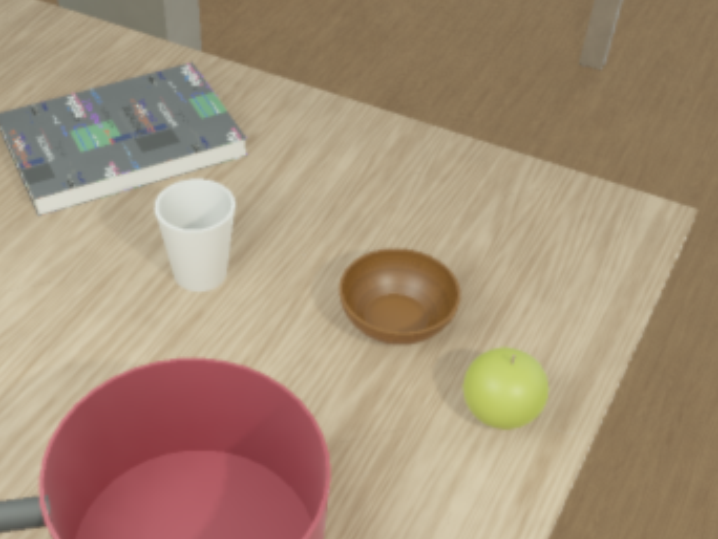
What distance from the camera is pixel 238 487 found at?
31.82 inches

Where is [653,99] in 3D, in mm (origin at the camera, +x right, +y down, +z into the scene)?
(753, -434, 2792)

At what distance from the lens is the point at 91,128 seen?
3.612 feet

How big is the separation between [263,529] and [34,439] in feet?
0.70

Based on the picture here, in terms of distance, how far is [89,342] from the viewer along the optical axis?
2.996 ft

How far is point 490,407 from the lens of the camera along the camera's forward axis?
83.7 cm

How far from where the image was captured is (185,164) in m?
1.08

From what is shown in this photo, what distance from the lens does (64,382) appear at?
87.8 cm

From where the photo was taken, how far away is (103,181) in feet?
3.43

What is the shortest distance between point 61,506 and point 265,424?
0.17 meters

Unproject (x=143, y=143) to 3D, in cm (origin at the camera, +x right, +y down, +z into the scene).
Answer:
(-22.9, -13.4, 108.7)

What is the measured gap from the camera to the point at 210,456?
82.8cm

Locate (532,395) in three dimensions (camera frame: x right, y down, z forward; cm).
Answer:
(13.7, 10.1, 83.4)

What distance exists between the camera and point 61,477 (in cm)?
72.1
